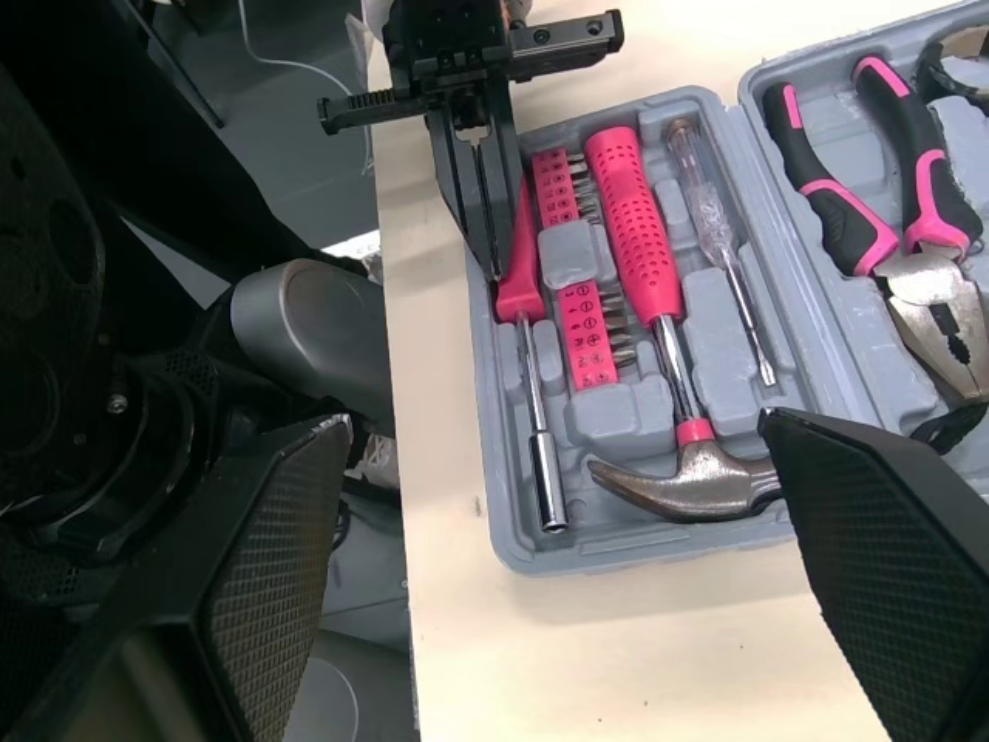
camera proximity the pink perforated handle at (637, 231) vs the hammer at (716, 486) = the hammer
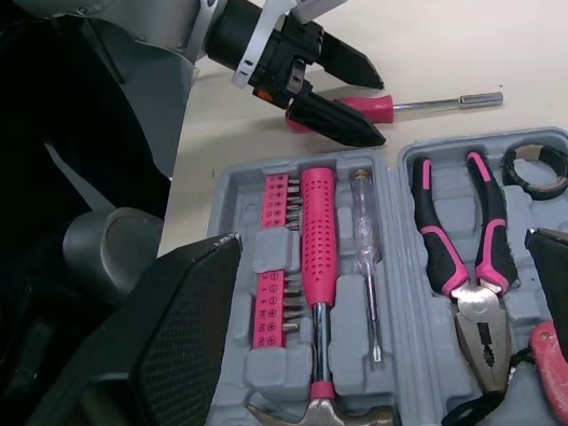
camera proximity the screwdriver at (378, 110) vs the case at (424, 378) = the case
